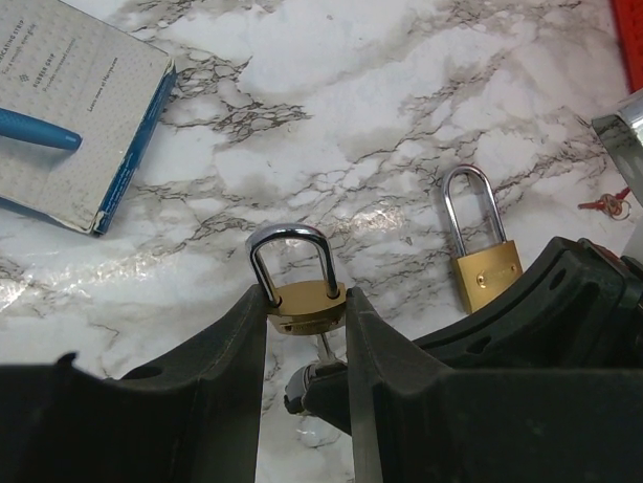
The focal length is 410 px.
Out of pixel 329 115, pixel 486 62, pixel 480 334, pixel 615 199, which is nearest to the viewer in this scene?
pixel 480 334

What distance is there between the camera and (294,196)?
28.9 centimetres

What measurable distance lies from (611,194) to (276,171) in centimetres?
31.4

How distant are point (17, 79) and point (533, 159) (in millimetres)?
373

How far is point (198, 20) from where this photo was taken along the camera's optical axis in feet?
0.924

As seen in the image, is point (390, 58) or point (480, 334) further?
point (390, 58)

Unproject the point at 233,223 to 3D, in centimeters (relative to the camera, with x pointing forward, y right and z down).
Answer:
(27.5, -5.9, -1.2)

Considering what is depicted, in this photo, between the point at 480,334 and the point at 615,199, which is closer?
the point at 480,334

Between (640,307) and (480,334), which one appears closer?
(640,307)

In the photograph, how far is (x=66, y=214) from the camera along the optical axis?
0.708 feet

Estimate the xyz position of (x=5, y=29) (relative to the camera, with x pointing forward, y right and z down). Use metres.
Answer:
(0.217, -0.167, -0.112)

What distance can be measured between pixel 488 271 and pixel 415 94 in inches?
5.93

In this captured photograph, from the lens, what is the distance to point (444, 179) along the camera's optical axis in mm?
318

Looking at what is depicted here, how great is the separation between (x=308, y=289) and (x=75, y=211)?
15.1 cm

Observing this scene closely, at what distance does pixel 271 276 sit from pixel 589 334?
0.649ft

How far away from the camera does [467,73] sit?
1.129ft

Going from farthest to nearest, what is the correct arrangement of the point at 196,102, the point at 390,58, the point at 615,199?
the point at 615,199, the point at 390,58, the point at 196,102

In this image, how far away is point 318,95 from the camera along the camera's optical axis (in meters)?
0.302

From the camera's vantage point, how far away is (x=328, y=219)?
29.4 cm

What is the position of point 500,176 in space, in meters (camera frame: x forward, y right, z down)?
(0.343, 0.150, -0.055)

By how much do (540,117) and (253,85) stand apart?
10.02 inches

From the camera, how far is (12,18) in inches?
8.61

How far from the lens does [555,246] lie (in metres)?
0.144
